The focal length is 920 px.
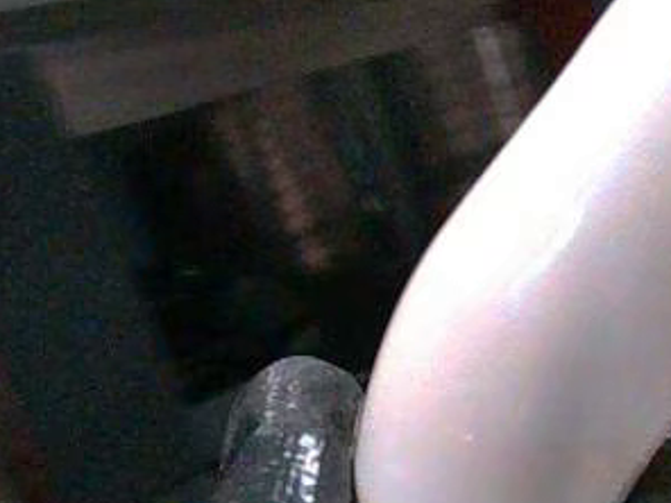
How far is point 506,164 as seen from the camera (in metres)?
0.069

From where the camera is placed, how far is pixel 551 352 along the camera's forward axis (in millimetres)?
61

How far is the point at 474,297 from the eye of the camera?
64 mm

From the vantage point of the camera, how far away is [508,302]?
0.062 metres

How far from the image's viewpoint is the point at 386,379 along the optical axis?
2.78 inches

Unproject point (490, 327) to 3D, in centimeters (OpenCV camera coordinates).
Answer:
(1.1, 0.5, 6.2)

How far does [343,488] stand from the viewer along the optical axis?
0.069m

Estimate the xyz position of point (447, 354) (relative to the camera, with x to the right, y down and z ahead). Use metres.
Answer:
(0.008, 0.007, 0.064)

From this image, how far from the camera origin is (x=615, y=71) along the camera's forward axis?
2.49 inches

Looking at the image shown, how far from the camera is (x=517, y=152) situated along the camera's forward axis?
69 millimetres

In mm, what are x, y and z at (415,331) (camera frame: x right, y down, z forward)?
(6, 6, 69)

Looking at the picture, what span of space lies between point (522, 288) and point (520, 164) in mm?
10

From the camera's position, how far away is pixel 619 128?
6.1 cm
